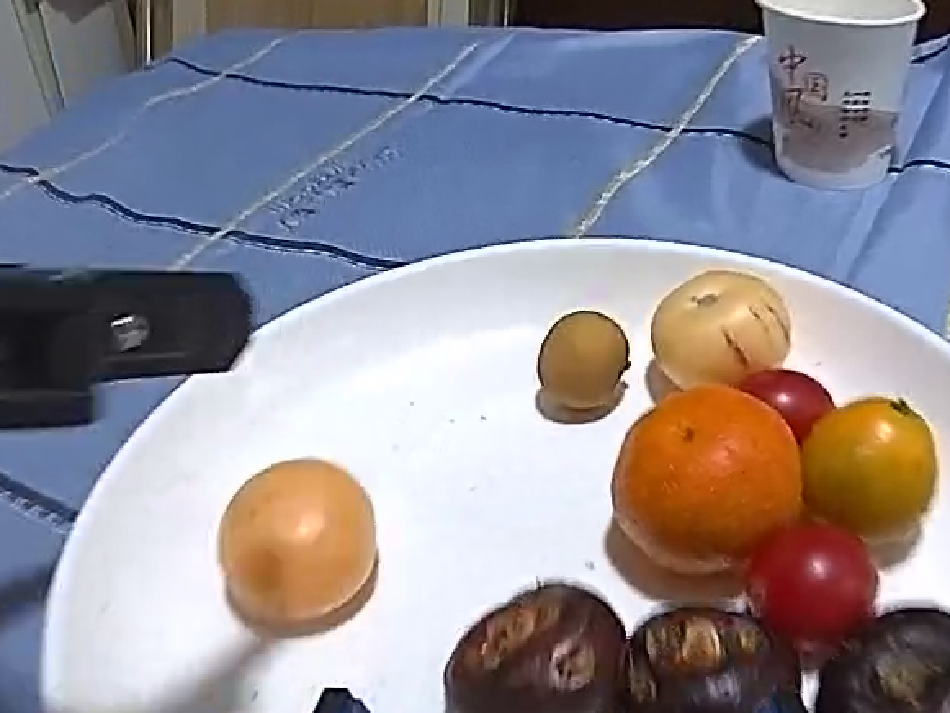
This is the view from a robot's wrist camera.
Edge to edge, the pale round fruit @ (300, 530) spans 4.1 centimetres.
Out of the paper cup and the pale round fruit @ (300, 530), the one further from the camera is the paper cup.
